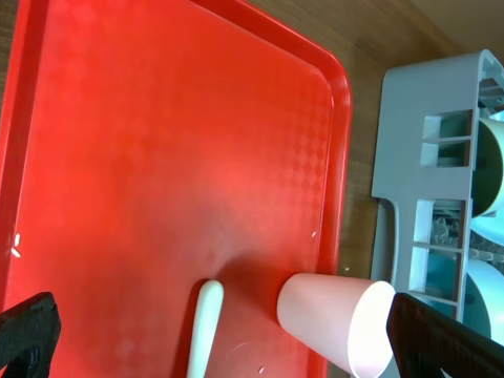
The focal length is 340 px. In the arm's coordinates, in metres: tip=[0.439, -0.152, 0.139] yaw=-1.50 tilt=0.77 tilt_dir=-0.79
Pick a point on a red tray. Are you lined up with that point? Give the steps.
Red tray: pixel (168, 187)
Going straight down, the gripper lands at: (86, 245)
Offset right in the picture ~ 0.056 m
Offset up in the picture ~ 0.038 m
Picture right, in the arm's axes = (cos(yaw), sin(yaw)) = (cos(-1.50), sin(-1.50)) = (0.071, -0.997)
Picture up, in the arm's axes = (-sin(yaw), cos(yaw)) = (0.997, 0.071)
Move = offset right * picture right + offset up * picture up = 0.056 * (0.071, -0.997) + 0.038 * (0.997, 0.071) = (0.042, -0.053) m
New position = tip + move = (0.439, -0.152) + (0.042, -0.053) = (0.481, -0.205) m
Length of the move = sqrt(0.042**2 + (-0.053)**2) = 0.068 m
Lined up (within 0.02 m)? 0.068 >= 0.02, so no
